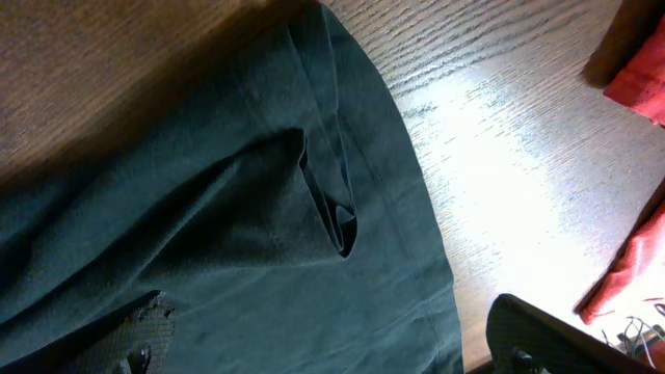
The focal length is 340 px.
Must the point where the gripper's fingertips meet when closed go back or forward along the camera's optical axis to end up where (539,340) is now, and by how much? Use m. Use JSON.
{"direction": "back", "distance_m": 0.022}

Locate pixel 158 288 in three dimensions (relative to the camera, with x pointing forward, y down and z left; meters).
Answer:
(0.175, 0.053, 0.089)

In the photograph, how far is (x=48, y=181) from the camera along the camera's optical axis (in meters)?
0.137

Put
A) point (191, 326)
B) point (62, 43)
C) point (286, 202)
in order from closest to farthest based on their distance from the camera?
point (62, 43)
point (286, 202)
point (191, 326)

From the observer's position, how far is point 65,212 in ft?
0.468

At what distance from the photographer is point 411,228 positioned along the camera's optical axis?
20.2cm

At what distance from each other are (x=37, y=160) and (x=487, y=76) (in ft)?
0.641

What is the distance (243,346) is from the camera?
8.91 inches

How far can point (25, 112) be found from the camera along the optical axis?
0.122 meters

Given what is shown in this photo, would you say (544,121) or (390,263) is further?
(390,263)

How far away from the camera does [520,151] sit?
0.619 feet

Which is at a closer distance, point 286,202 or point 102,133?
point 102,133

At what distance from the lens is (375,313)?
0.789 feet

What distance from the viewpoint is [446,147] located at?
0.175 metres

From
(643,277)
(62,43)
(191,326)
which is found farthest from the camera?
(643,277)

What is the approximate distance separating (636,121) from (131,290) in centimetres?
29.7

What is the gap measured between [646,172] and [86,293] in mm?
346

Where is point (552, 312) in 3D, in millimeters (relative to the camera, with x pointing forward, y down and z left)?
(316, 120, -211)

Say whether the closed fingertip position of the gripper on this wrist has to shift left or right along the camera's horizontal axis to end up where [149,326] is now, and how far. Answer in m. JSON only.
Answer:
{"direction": "left", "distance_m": 0.045}

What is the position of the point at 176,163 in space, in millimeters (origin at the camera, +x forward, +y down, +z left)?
(142, -9, 65)

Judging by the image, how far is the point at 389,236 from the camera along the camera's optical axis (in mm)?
200

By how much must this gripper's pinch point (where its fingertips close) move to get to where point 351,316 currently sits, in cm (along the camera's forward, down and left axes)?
(14.1, 5.7, -1.6)

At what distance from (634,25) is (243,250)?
217mm

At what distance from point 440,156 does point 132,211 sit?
5.95 inches

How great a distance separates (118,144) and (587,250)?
0.328 m

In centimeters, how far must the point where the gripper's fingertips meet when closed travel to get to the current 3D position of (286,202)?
7.4
